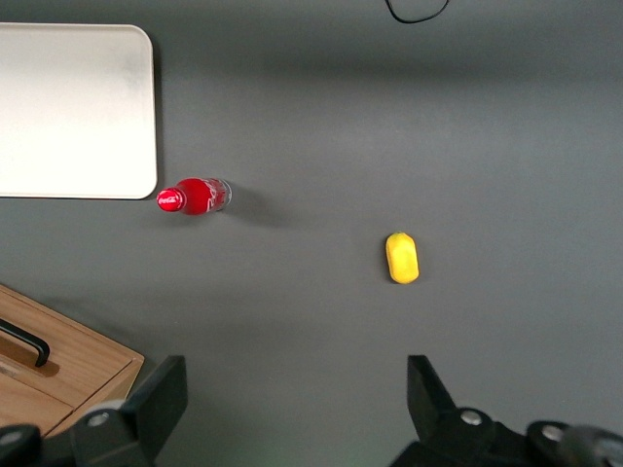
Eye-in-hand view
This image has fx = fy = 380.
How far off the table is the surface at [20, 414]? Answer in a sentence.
Relative to the table, the height of the surface at [20, 414] is 19.5 cm.
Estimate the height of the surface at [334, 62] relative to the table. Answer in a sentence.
Relative to the table, the height of the surface at [334, 62] is 0.0 cm.
